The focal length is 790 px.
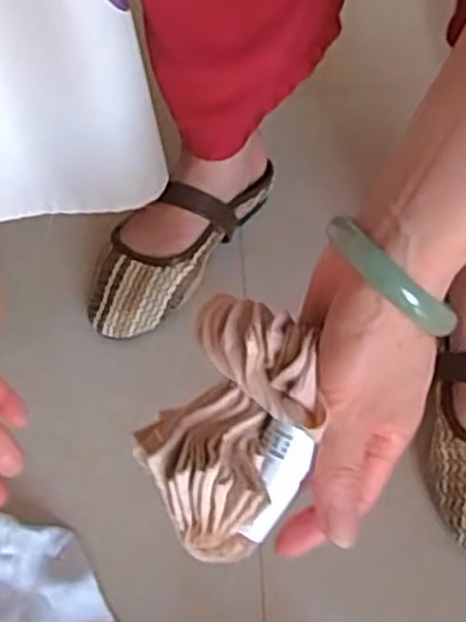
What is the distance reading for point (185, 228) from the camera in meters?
0.66

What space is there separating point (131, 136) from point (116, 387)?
210mm

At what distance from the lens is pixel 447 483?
0.55 meters

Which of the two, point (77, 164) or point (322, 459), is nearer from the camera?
point (322, 459)

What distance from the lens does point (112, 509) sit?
55.8 cm

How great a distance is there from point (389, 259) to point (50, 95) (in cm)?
26.4

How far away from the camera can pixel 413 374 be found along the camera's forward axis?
1.104ft

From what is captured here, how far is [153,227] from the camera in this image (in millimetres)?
670

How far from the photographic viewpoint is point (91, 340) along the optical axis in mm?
651

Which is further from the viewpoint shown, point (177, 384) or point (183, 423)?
point (177, 384)

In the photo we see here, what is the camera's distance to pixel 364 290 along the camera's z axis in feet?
1.06

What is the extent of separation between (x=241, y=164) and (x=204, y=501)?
16.26 inches

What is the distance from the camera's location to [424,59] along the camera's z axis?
1.39 meters

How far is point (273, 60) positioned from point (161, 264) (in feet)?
0.61

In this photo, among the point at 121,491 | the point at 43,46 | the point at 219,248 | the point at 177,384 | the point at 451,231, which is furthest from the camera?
the point at 219,248

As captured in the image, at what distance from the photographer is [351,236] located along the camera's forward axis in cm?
32.7

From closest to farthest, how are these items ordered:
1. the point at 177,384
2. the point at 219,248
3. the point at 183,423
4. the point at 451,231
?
the point at 451,231
the point at 183,423
the point at 177,384
the point at 219,248

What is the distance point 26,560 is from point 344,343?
0.29 m

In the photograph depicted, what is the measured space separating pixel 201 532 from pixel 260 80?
0.39m

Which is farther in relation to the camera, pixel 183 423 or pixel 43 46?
pixel 43 46

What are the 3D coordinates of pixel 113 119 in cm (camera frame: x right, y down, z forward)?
(-7.8, -12.6, 50.7)

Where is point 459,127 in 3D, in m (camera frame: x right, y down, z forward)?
(0.084, -0.068, 0.300)

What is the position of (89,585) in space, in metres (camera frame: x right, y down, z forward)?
(-0.092, 0.175, 0.504)
